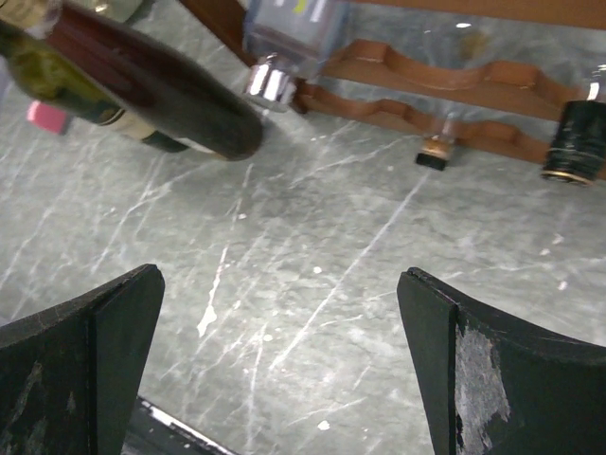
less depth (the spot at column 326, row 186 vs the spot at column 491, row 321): The spot at column 491, row 321
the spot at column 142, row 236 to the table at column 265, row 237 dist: 0.180m
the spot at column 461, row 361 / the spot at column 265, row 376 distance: 0.389m
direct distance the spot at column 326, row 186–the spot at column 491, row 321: 0.365m
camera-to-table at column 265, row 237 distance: 0.470m
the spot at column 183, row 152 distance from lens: 0.525m
